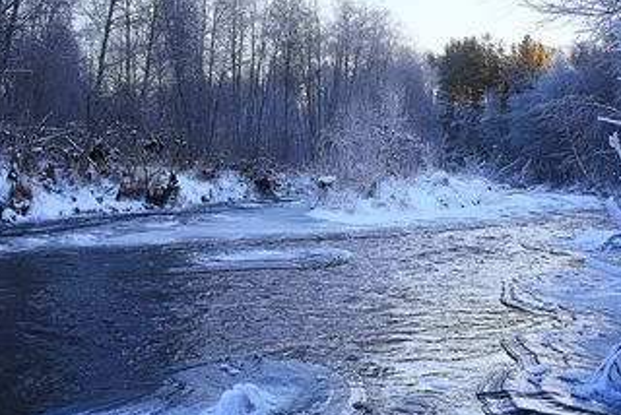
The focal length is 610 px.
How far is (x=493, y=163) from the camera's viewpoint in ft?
129

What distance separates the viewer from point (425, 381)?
187 inches

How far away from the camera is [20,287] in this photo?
7.58 m

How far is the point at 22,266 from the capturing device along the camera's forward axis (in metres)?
9.00

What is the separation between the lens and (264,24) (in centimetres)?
4322

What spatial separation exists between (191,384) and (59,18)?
23.4 meters

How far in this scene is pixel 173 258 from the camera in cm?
1026

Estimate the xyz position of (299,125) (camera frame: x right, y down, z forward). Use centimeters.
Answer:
(-90, -657, 4801)

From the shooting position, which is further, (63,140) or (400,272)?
(63,140)

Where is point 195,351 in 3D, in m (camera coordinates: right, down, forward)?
(-1.00, 1.22, 5.32)

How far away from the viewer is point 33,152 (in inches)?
665

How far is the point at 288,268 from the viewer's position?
31.5 ft

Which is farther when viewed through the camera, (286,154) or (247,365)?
(286,154)

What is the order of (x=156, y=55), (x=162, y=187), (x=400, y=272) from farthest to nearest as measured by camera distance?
(x=156, y=55), (x=162, y=187), (x=400, y=272)

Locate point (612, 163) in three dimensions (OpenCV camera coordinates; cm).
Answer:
(1309, -196, 2717)

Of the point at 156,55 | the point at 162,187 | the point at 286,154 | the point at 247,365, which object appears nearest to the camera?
the point at 247,365

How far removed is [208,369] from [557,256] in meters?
8.69

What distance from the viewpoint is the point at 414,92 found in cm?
5289

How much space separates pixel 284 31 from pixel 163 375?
40570 millimetres

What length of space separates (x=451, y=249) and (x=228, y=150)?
21829 millimetres

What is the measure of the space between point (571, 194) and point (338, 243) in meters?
23.1

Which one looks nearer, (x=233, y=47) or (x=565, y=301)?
(x=565, y=301)

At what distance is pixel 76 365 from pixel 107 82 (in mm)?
21989
